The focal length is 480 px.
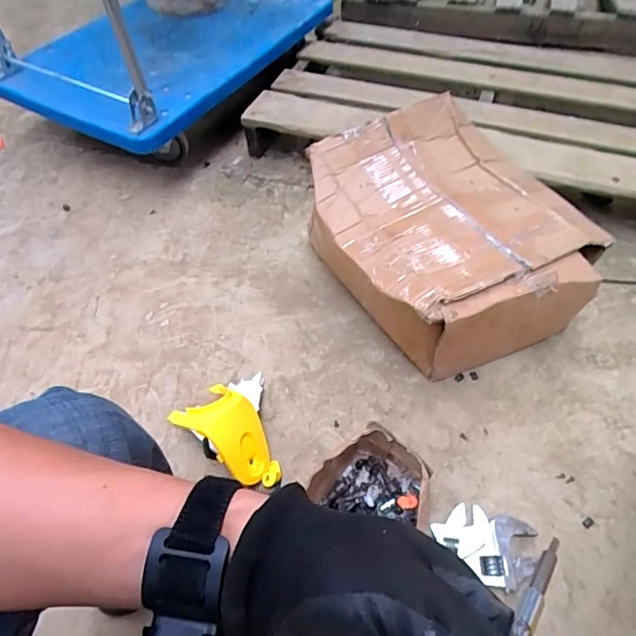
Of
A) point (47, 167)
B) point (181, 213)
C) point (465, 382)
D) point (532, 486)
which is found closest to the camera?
point (532, 486)

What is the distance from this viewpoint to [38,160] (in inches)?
51.47

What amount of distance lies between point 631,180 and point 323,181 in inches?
26.24

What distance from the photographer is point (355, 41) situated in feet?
4.765

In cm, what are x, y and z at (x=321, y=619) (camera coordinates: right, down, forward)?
(0.1, 11.9, 18.7)

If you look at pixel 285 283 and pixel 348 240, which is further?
pixel 285 283

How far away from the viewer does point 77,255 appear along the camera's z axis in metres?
1.054

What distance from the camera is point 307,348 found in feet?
2.977

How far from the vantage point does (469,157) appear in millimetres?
917

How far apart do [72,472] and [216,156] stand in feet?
3.677

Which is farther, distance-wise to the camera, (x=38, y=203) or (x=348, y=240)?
(x=38, y=203)

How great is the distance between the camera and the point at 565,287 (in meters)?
0.738

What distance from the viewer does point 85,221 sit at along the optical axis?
111.5cm

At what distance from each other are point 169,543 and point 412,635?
10.8cm

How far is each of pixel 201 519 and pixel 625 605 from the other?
2.335ft

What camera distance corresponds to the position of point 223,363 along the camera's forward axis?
899 millimetres

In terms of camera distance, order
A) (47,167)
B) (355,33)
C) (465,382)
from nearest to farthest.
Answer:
(465,382) < (47,167) < (355,33)

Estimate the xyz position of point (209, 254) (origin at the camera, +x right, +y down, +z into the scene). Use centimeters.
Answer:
(-24.3, -14.2, 106.0)

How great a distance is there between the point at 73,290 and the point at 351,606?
1.003 metres

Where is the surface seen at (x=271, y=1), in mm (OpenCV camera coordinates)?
(-138, -946, 1420)

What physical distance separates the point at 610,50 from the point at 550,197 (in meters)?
1.093

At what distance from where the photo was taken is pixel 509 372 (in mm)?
867

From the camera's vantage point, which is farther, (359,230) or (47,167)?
(47,167)
